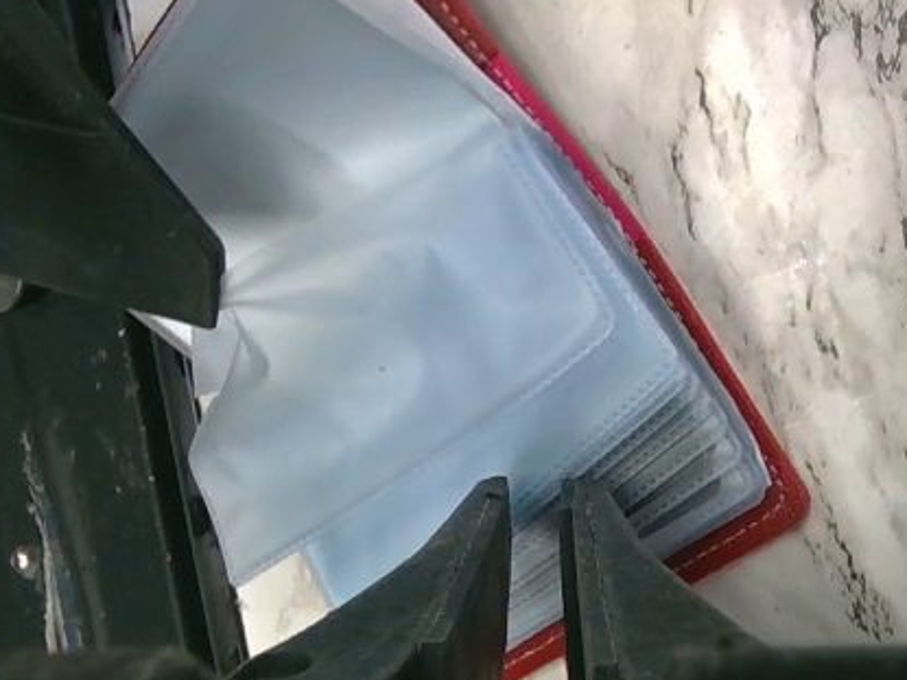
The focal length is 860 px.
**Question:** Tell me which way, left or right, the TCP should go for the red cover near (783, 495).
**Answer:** The red cover near (783, 495)? right.

